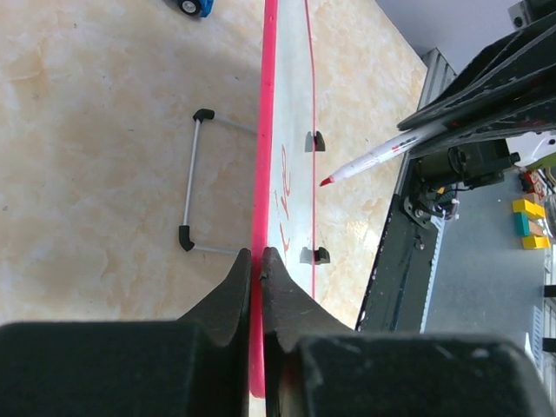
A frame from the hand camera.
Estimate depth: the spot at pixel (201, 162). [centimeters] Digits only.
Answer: 40.2
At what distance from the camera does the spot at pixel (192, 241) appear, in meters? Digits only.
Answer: 0.372
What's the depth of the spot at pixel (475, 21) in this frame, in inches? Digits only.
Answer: 28.8
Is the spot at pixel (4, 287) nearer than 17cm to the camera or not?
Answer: no
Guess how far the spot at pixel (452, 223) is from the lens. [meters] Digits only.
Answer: 0.690
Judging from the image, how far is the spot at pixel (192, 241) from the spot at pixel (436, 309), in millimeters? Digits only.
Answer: 429
